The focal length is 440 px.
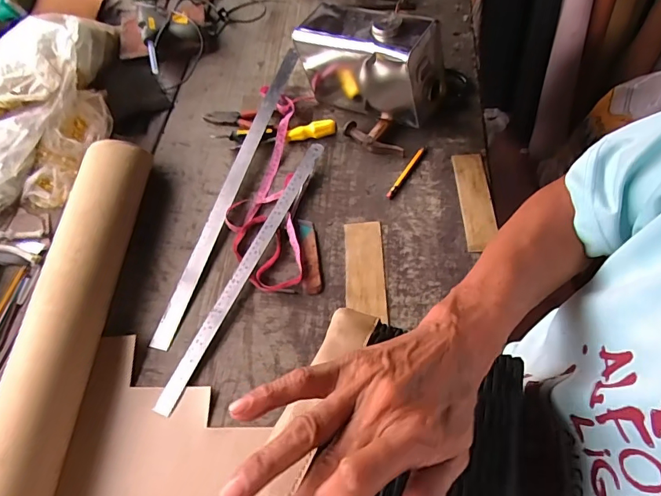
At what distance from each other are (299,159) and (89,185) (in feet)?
1.11

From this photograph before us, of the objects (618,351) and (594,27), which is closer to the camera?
(618,351)

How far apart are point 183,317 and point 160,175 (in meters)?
0.29

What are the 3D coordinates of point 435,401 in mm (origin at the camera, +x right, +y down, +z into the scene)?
(59, 84, 245)

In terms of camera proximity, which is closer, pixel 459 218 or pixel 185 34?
pixel 459 218

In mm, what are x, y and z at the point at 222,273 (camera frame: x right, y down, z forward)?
(-170, 39, 732)

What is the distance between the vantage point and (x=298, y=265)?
716 millimetres

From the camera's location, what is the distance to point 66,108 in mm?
821

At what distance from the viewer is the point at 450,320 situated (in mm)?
298

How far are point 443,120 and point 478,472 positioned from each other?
0.65 m

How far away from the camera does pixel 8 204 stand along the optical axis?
2.761 feet

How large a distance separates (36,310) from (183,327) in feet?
0.62

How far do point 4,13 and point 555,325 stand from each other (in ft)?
4.30

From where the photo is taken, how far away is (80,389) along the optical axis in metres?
0.65

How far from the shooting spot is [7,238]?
2.640 feet

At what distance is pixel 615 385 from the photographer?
0.916 ft

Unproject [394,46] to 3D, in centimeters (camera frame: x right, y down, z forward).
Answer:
(10.0, -31.3, 65.6)

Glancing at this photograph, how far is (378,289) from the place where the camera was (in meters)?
0.68

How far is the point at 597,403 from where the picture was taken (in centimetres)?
28.4

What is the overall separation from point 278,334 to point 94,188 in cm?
37.6

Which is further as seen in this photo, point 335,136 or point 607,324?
point 335,136

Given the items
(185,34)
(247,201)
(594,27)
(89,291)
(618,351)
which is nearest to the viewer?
(618,351)

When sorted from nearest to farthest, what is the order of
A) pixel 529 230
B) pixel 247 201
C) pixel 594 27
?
pixel 529 230
pixel 247 201
pixel 594 27
